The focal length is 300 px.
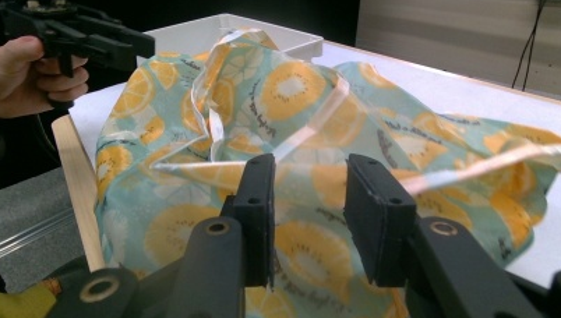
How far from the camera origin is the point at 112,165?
211 millimetres

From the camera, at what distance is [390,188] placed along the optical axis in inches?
3.08

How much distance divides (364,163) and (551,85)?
63.20 inches

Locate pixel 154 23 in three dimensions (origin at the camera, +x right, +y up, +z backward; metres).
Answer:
(-0.460, 0.496, -1.108)

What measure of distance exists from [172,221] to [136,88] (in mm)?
131

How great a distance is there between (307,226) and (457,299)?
0.095m

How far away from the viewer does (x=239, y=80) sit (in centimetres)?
22.4

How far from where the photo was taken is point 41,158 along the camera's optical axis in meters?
1.335

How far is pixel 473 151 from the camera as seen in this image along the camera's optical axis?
17.1 centimetres

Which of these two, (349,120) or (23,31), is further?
(23,31)

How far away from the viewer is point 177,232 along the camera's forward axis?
0.585 feet

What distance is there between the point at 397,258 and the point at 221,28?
2.099 feet

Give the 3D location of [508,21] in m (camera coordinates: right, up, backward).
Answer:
(0.937, 0.565, -1.226)

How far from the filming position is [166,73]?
9.86 inches

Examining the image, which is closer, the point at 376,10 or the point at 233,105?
the point at 233,105

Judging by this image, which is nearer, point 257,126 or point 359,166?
point 359,166

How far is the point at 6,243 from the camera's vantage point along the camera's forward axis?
3.995ft

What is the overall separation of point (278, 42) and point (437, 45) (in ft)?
4.244

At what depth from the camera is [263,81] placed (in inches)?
8.29

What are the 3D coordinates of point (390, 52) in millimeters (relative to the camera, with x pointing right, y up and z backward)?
(607, 590, -1667)

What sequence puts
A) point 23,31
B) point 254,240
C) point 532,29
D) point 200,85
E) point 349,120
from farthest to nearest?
point 532,29
point 23,31
point 200,85
point 349,120
point 254,240

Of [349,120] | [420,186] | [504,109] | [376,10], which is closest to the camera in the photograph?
[420,186]

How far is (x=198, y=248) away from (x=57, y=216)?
157.4 centimetres
